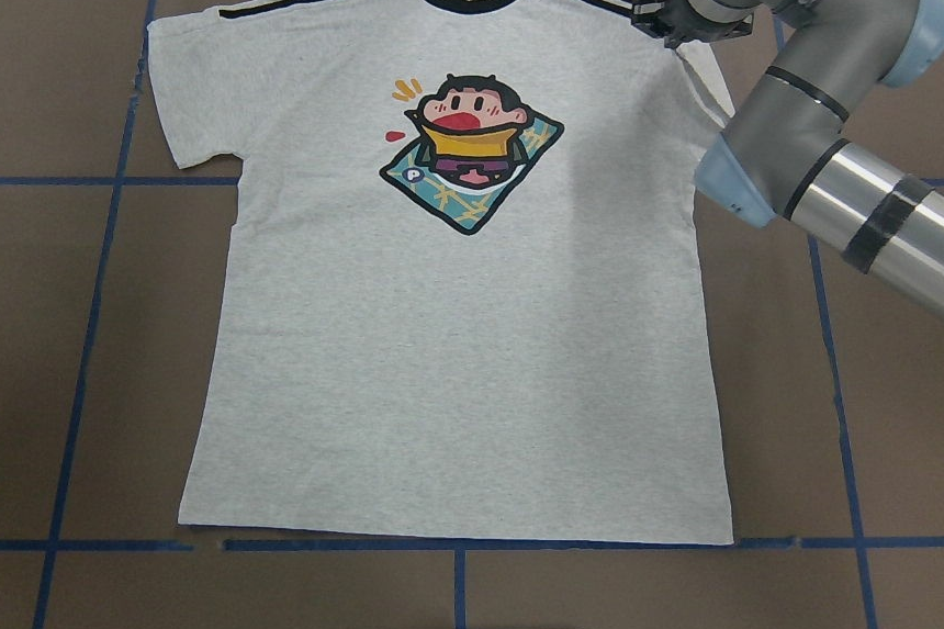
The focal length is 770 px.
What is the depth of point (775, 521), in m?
0.768
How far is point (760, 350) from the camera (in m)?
0.831
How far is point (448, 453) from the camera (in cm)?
78.5
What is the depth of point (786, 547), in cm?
76.0
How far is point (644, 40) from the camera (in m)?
0.950
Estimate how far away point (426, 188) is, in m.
0.888
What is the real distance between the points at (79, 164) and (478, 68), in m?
0.486
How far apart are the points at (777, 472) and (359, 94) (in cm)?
63.6
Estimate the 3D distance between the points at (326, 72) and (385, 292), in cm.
29.5
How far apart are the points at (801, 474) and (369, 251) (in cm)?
51.6
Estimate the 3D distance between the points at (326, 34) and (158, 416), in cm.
50.1
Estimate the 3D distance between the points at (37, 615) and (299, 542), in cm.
25.1
